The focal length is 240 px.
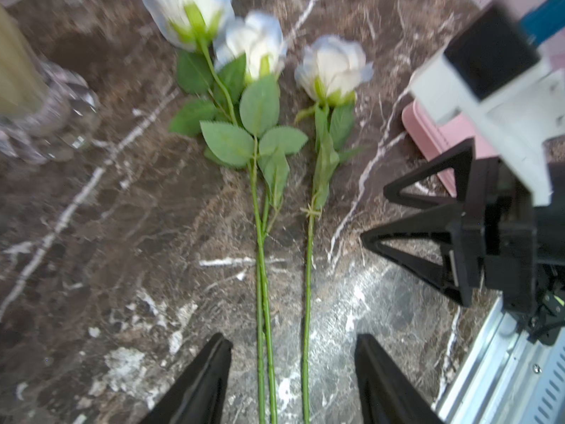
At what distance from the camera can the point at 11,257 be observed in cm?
21.7

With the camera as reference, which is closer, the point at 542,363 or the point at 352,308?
the point at 352,308

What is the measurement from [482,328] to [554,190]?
233 millimetres

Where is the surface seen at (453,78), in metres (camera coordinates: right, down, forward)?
(0.085, -0.062, 0.114)

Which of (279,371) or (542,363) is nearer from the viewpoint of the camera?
(279,371)

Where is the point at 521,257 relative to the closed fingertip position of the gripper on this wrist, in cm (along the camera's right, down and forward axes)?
(11.5, -2.9, 1.8)

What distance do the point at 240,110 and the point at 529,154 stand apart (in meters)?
0.216

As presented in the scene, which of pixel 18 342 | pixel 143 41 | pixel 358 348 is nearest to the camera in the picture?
pixel 358 348

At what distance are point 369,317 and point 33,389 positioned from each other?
307 millimetres

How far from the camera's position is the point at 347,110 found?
0.269 meters

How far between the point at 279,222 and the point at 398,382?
0.198 metres

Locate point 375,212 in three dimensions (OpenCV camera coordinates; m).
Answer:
(0.110, 0.000, 0.276)

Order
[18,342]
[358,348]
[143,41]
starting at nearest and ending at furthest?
[358,348] → [18,342] → [143,41]

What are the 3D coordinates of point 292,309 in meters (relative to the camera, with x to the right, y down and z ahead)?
(0.011, 0.094, 0.245)

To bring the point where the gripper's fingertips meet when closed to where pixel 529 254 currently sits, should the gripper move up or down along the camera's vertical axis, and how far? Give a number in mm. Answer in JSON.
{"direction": "up", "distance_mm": 31}

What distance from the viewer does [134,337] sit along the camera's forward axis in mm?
221

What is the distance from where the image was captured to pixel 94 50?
0.255m

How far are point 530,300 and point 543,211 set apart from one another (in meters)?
0.046

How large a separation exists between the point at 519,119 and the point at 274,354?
0.251 meters

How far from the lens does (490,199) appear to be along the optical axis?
12.5cm

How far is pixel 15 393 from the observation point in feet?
0.664

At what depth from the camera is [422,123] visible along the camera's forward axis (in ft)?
0.896

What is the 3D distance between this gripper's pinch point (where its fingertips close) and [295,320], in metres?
0.158

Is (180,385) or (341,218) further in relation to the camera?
(341,218)

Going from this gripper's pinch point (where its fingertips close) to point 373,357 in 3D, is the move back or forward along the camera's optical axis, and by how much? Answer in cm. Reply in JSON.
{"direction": "back", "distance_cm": 1.7}

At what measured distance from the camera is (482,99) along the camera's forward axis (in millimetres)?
112

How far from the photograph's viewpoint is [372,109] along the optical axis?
297 mm
